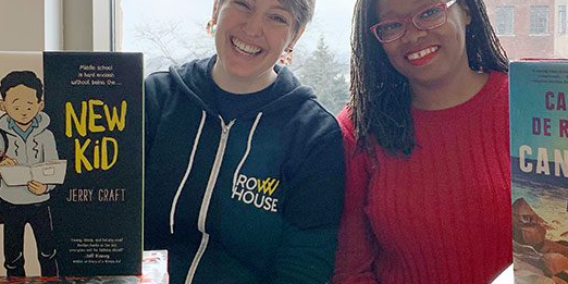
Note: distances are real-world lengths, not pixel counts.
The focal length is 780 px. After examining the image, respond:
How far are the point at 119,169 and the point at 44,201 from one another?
11 centimetres

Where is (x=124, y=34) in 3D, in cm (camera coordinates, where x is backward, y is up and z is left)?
(-213, 29, 43)

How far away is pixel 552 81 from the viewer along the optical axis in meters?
0.96

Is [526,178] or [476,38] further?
[476,38]

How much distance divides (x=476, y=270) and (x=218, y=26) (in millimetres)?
835

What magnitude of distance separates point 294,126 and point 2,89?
2.92 feet

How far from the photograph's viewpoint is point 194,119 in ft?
6.08

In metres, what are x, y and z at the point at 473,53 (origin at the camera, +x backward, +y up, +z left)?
(-1.83, 0.21, -0.45)

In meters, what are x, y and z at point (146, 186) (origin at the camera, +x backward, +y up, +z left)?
(-1.83, -0.10, 0.32)

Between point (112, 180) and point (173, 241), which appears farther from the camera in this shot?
point (173, 241)

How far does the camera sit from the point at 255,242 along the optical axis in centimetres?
182

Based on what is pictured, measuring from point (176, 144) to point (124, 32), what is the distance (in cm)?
45

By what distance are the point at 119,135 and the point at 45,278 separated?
0.71 ft

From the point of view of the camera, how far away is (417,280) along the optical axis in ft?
5.90

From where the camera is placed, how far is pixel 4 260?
1073 millimetres

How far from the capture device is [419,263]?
5.88ft

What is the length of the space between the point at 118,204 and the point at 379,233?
89cm

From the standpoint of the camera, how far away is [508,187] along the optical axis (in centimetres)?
172

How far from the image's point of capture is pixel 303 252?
1.80m

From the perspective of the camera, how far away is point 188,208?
182 cm
